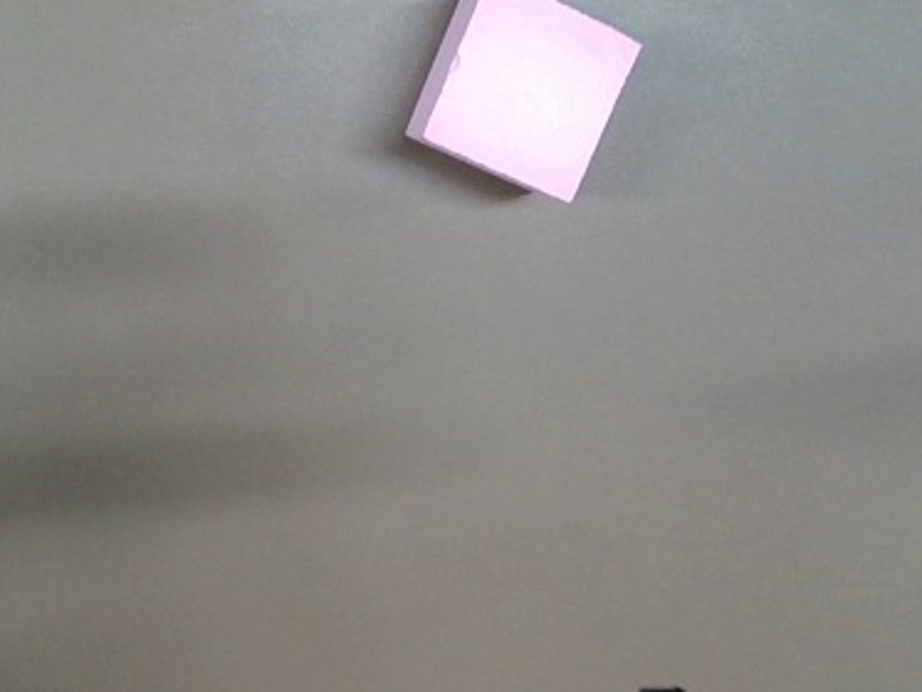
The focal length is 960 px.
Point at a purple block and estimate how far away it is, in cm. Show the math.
Pixel: (525, 85)
Edge pixels: (486, 168), (559, 3)
Size in pixels = √((559 - 486)² + (168 - 3)²) = 180 px
Actual size ≈ 6.0 cm
Distance from the camera = focal length × actual size / size in pixels = 960 × 6.0 / 180 = 32.0 cm
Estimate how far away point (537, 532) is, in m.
0.434
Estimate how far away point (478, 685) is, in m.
0.450
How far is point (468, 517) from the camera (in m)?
0.429
